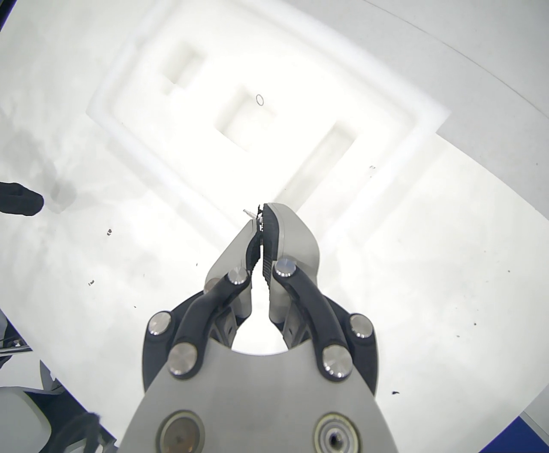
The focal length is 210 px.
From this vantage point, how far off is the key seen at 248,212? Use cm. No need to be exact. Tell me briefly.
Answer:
Looks like 19 centimetres.
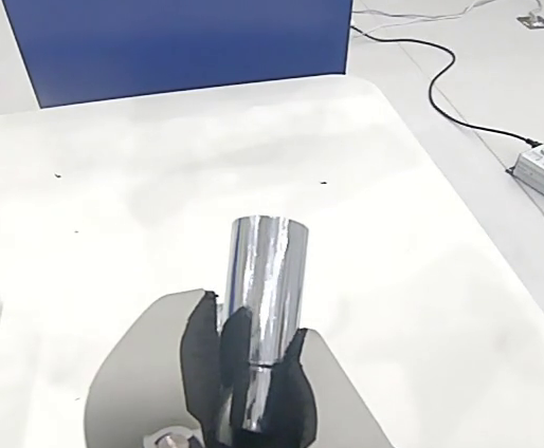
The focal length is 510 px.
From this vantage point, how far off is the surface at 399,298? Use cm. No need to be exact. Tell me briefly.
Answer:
Looks like 38 centimetres.
